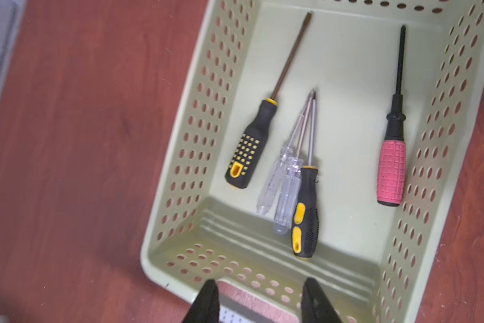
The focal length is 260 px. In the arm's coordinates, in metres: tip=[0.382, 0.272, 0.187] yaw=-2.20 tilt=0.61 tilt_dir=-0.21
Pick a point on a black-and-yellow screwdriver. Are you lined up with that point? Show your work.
Black-and-yellow screwdriver: pixel (255, 136)
Where the gripper would land if lowered vertically: (312, 221)
Error right in the image ≈ -0.057 m
Error up in the image ≈ 0.078 m
Image right, in the arm's axes = (cos(yaw), sin(yaw)) = (cos(-2.20), sin(-2.20)) = (-0.589, -0.808)
Image up, in the arm's axes = (-sin(yaw), cos(yaw)) = (0.808, -0.589)
Move = error right × image right + error up × image up = -0.057 × (-0.589, -0.808) + 0.078 × (0.808, -0.589) = (0.097, 0.000) m
New position = tip + move = (0.382, 0.272) + (0.097, 0.000) = (0.479, 0.272) m
Length of the move = √(0.097² + 0.000²) = 0.097 m
Lined up (within 0.02 m)? 0.097 ≥ 0.02, so no
